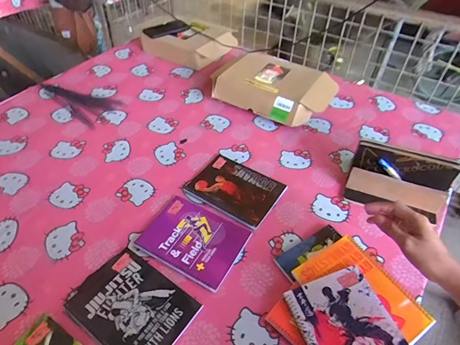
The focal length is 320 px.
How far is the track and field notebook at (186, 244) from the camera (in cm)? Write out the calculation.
Edges: (154, 217), (233, 264)
Physical size: about 18.7 cm
Apparent size = sqrt((233 - 154)^2 + (264 - 217)^2) = 92 px
Distance from the camera = focal length * physical size / apparent size = 320 * 18.7 / 92 = 65.0 cm
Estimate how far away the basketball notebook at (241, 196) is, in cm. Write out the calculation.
Edges: (201, 170), (271, 209)
Physical size: about 18.9 cm
Apparent size = sqrt((271 - 201)^2 + (209 - 170)^2) = 80 px
Distance from the camera = focal length * physical size / apparent size = 320 * 18.9 / 80 = 75.6 cm
